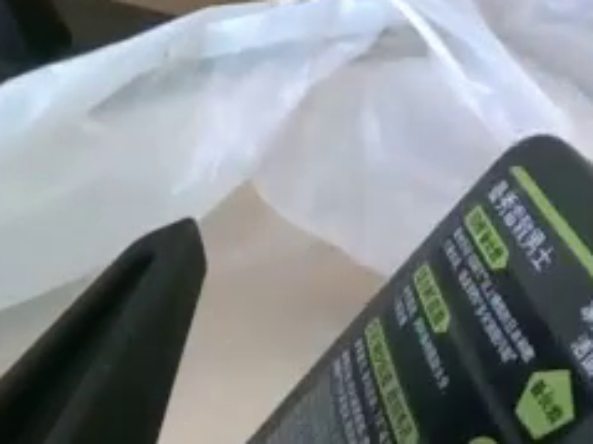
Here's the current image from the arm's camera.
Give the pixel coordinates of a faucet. I don't see any faucet in this image.
How far away from the viewer does the shopping bag at pixel (48, 177) sit, in centimeters? 17.6 centimeters.
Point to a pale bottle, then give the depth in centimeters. The camera can't see the pale bottle from here.
For this image, determine the depth of the spot at pixel (279, 58). (Unit: centimeters) 18.9 centimeters.
